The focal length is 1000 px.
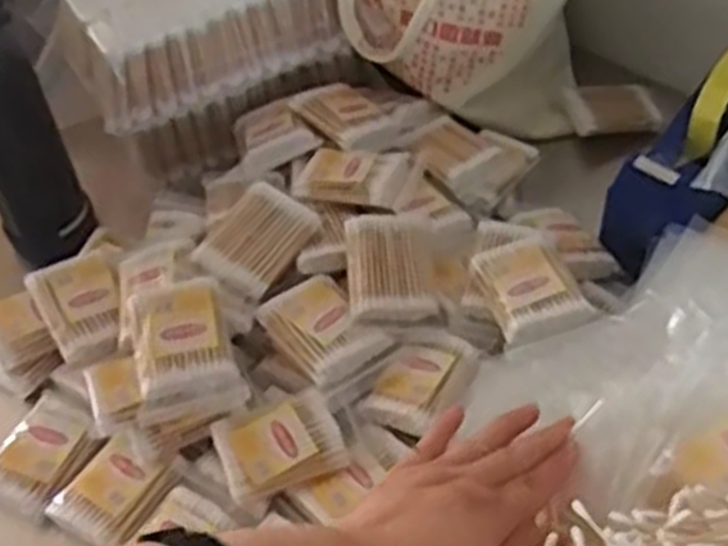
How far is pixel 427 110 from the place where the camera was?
0.80 meters

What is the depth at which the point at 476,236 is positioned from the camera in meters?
0.69

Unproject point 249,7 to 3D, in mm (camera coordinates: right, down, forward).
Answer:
(-85, -198, 749)

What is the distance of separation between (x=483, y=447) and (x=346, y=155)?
284 millimetres

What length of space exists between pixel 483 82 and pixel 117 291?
326 millimetres

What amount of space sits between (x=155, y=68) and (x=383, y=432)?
32.2cm

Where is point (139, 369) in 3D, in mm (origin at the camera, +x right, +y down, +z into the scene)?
(-137, 59, 618)

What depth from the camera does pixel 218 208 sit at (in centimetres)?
72.1

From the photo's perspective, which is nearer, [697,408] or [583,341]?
[697,408]

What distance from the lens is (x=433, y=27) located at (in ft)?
2.48

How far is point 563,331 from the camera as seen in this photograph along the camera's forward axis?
61.7cm

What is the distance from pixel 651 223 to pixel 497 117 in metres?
0.20

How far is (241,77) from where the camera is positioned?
0.79 m

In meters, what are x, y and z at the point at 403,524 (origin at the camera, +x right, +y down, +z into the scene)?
(0.018, 0.117, 0.465)

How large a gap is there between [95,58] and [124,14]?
0.127 feet

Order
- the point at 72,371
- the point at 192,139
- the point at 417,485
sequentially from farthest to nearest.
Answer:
the point at 192,139, the point at 72,371, the point at 417,485

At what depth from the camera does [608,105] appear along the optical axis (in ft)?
2.66

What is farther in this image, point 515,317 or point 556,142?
point 556,142

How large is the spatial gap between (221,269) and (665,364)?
29.2 cm

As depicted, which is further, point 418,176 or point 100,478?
point 418,176

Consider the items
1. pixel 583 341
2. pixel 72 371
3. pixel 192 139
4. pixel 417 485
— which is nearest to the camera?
pixel 417 485

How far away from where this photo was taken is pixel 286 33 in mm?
776

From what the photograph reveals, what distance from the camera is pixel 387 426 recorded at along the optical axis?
623 mm
